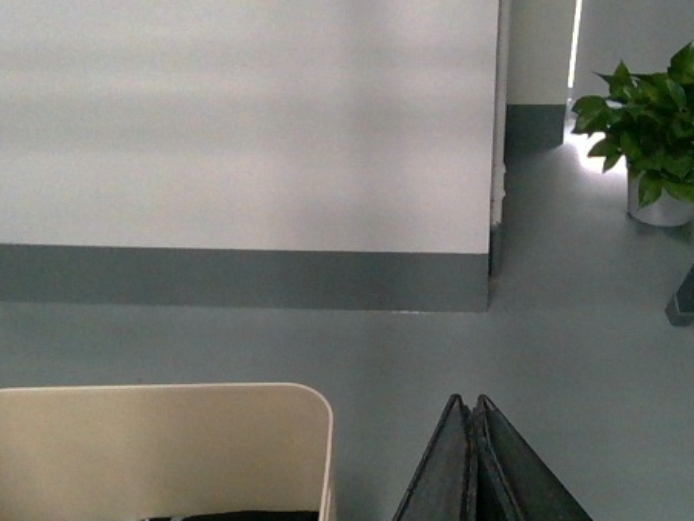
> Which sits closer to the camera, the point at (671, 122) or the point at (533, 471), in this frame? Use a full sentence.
Looking at the point at (671, 122) and the point at (533, 471), what sits nearer the lens is the point at (533, 471).
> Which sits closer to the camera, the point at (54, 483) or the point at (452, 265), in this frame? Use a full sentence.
Looking at the point at (54, 483) and the point at (452, 265), what sits nearer the lens is the point at (54, 483).
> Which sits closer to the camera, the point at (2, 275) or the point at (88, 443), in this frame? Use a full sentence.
Looking at the point at (2, 275) and the point at (88, 443), what sits nearer the lens is the point at (88, 443).
